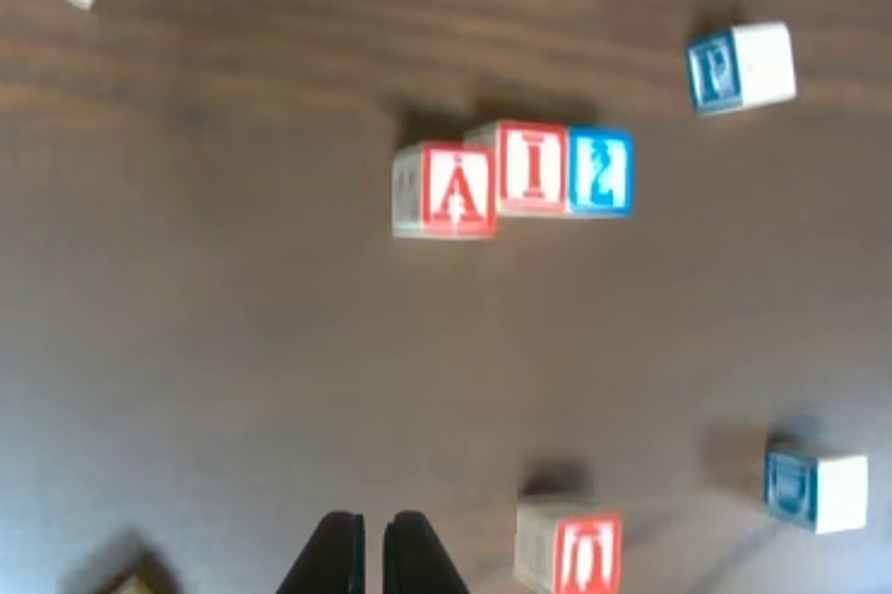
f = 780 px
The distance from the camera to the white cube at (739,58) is thirty-three centimetres.
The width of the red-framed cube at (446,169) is four centimetres.
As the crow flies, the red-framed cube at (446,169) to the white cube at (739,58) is fifteen centimetres.
